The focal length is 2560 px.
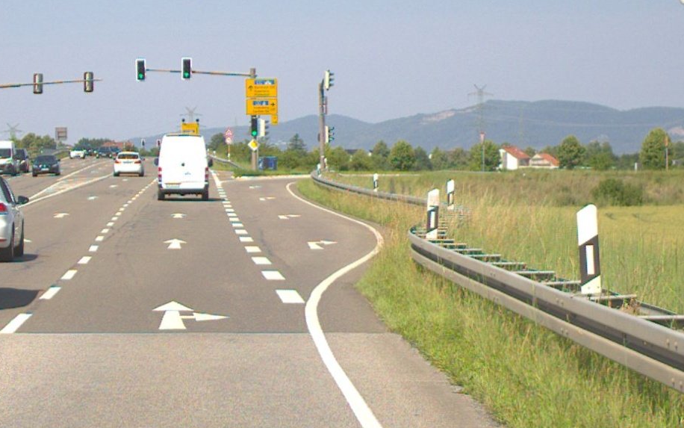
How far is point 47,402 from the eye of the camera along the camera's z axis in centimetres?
1708

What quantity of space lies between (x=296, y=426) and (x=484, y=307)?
28.0 feet

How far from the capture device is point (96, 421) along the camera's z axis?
15909 millimetres

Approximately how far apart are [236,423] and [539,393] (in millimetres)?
2778

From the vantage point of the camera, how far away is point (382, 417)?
638 inches

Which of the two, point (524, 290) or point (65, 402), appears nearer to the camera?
point (65, 402)

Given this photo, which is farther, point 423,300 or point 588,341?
point 423,300

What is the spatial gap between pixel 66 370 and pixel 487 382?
360 centimetres

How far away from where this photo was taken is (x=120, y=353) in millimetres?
21599

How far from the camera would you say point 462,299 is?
25.6m

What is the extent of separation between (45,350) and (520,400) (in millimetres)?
6129

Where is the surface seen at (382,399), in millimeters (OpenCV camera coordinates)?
(279, 1262, 17605)

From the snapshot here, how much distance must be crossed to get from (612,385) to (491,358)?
4558mm

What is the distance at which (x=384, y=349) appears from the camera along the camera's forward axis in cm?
2228

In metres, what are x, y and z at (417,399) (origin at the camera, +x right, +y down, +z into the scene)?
(0.52, 1.27, 17.64)

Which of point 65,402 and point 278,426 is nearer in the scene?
point 278,426

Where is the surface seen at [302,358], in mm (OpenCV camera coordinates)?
(-334, 1186, 21217)

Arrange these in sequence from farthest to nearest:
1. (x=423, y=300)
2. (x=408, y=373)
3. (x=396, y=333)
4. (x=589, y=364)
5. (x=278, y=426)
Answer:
1. (x=423, y=300)
2. (x=396, y=333)
3. (x=408, y=373)
4. (x=589, y=364)
5. (x=278, y=426)

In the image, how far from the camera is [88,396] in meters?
17.6

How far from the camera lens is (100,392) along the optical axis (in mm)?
17752

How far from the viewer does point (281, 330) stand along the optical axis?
24.8m

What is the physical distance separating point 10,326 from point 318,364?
5542 mm

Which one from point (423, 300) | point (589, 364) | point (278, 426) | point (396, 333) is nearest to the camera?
point (278, 426)
